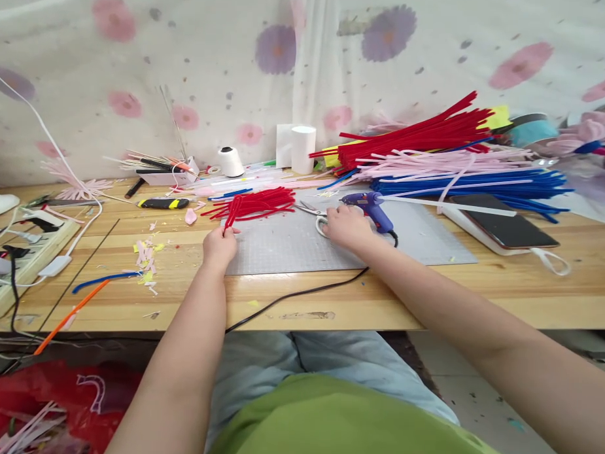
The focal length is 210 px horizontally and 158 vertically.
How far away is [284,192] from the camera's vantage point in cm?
50.4

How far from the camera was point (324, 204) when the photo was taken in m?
0.509

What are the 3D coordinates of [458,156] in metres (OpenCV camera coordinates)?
(0.335, -0.207, 0.540)

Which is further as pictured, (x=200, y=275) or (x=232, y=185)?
(x=232, y=185)

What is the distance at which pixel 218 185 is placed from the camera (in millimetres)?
557

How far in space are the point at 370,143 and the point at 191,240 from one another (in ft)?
1.680

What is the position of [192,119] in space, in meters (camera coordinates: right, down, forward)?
(-0.284, -0.375, 0.492)

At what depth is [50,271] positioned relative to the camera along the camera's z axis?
326mm

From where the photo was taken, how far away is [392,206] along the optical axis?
507 millimetres

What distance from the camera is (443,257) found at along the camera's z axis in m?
0.419

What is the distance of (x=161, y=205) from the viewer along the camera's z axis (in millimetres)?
481

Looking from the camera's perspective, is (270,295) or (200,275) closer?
(200,275)

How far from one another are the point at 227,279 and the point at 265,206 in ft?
0.763

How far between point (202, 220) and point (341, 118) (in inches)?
19.70

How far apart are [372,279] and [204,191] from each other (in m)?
0.484

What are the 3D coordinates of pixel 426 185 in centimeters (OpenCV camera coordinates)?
(25.8, -11.9, 51.1)

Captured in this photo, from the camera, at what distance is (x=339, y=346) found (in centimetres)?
38.1

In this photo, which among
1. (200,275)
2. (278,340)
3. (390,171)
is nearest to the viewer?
(200,275)

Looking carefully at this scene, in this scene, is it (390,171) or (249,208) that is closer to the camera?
(249,208)

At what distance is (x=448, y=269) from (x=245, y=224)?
1.234 ft

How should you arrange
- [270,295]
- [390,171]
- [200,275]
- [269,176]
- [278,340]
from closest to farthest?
[200,275] < [270,295] < [278,340] < [390,171] < [269,176]

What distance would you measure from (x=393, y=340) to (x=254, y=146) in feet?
2.429

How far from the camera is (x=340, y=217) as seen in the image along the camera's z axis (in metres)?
0.384
